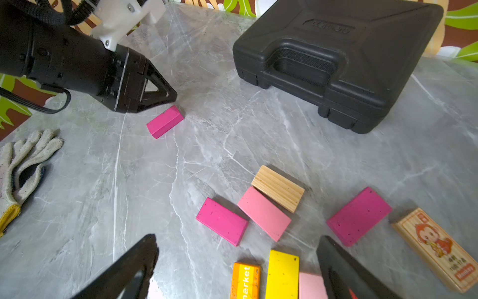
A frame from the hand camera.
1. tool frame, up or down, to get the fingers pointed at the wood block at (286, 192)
down
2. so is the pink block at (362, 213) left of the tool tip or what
no
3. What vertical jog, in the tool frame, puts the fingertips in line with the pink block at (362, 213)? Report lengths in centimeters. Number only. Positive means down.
4.9
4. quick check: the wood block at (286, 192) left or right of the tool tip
right
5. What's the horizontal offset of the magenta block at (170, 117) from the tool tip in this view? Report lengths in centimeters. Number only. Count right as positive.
-12.0
